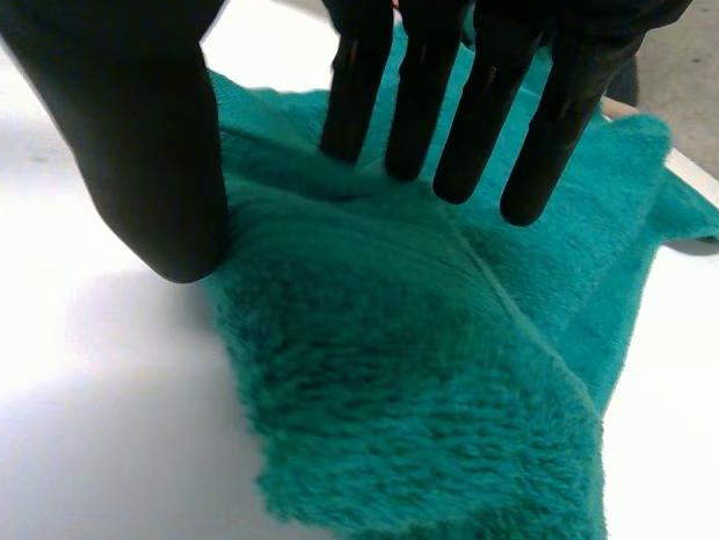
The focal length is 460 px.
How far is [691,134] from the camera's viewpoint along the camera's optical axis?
648 mm

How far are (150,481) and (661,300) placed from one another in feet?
0.873

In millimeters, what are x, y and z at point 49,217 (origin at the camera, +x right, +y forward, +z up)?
(-115, 167, 19)

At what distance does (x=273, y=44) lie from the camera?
1.190ft

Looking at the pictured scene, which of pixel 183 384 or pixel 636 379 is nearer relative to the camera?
pixel 183 384

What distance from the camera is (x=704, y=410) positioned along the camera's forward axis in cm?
20.0

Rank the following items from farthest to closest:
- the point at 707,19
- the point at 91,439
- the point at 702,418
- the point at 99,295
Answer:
the point at 707,19 > the point at 702,418 > the point at 99,295 > the point at 91,439

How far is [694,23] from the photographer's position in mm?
637

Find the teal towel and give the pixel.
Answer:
(431, 387)

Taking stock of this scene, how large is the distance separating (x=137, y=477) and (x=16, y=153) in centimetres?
14.2

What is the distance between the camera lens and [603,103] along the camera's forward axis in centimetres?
55.5

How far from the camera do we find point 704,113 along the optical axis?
2.078ft

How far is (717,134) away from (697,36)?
0.468 feet

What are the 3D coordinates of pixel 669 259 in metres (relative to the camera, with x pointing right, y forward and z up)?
(0.203, 0.297, 0.007)

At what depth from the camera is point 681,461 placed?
17.5 centimetres

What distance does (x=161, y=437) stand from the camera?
0.132 metres

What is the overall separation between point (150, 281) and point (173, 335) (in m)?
0.024

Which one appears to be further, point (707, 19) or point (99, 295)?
point (707, 19)
